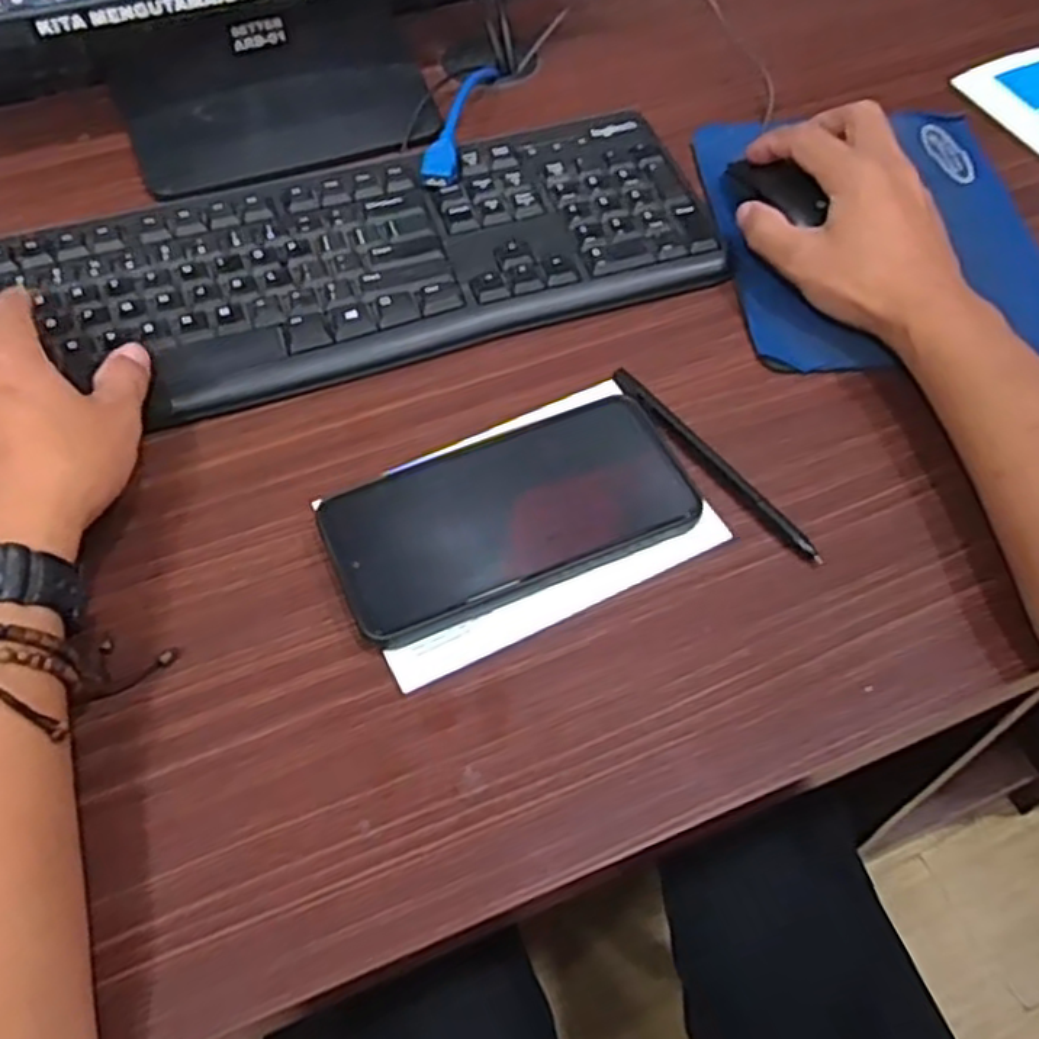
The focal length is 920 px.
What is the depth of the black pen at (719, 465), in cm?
43.6
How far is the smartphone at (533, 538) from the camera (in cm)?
41.5
